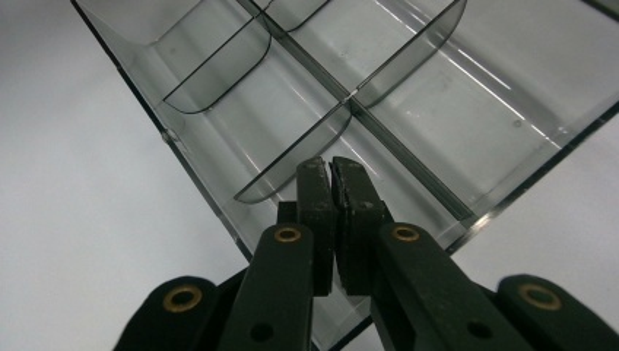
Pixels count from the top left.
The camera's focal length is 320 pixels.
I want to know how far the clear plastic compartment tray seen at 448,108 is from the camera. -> 133 millimeters.
